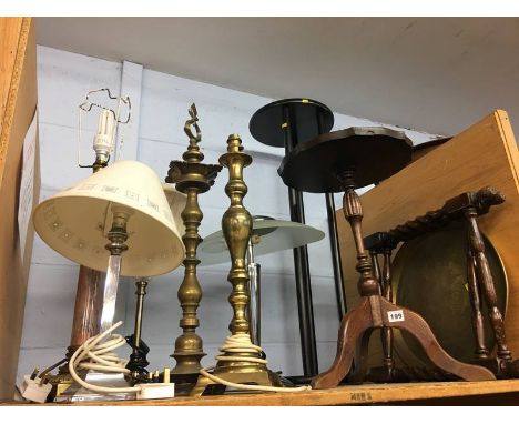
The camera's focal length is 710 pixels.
**How far does the brass candlestick at column 192, row 219 sit from the white electrical plug at column 158, row 389? Answer in m. Roughly is fine.**
Around 0.4 m.

**Along the viewing direction, how far away is the brass gong? Answer in m. Roughly is fine.**
Around 1.4 m.

**The table lamp at column 114, row 223 less wide than 0.5 m?**
Yes.

**Let me know the length of the brass candlestick at column 192, row 219. Answer in m. Roughly is fine.**
Around 0.5 m.

**I need the actual distance from the carved wood stand at column 380, row 315 to the table lamp at column 114, row 223, not the on-screen one. Answer in m. Roughly is fine.**
Around 0.5 m.

